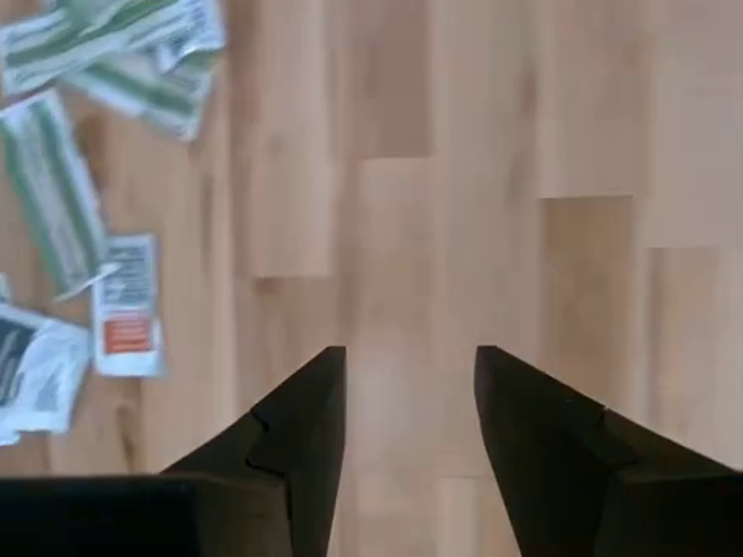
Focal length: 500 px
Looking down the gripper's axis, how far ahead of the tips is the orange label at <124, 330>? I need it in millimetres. approximately 105 mm
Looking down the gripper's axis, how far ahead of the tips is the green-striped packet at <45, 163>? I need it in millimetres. approximately 129 mm
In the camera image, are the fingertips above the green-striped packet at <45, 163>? no
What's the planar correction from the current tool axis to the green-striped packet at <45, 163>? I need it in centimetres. left 15.5 cm; up 2.6 cm
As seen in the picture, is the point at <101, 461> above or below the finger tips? below
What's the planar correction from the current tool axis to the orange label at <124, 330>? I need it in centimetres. left 12.1 cm; down 4.4 cm
